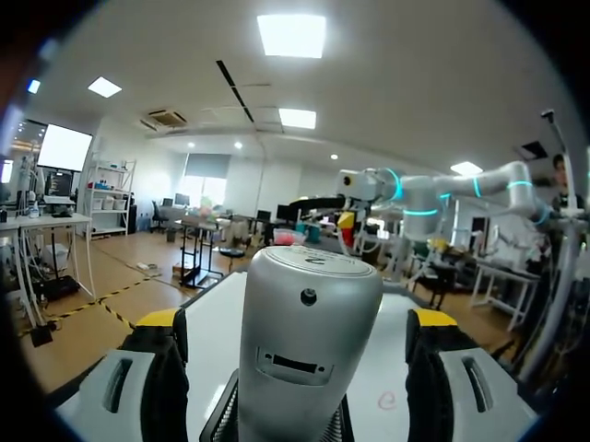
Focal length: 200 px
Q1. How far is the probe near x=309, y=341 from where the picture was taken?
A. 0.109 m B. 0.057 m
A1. B. 0.057 m

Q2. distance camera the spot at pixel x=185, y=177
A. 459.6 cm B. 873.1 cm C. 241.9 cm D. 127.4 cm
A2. A. 459.6 cm

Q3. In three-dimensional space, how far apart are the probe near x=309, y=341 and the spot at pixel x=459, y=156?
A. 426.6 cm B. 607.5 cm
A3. A. 426.6 cm

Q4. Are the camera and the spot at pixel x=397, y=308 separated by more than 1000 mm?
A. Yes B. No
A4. B. No

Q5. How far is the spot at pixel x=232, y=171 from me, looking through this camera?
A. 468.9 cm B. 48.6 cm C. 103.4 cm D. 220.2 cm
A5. A. 468.9 cm

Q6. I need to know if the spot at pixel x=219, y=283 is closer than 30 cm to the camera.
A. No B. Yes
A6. A. No

